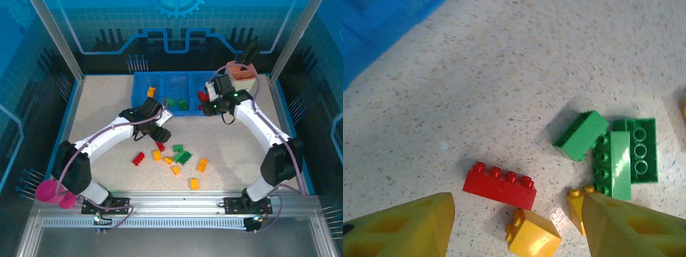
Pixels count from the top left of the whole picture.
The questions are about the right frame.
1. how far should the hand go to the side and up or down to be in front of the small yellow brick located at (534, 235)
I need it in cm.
right: 1.5, down: 9.5
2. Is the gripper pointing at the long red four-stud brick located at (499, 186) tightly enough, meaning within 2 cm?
No.
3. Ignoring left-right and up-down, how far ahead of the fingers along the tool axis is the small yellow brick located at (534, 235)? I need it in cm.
5.3
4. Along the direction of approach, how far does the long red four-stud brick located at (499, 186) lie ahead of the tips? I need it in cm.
7.2
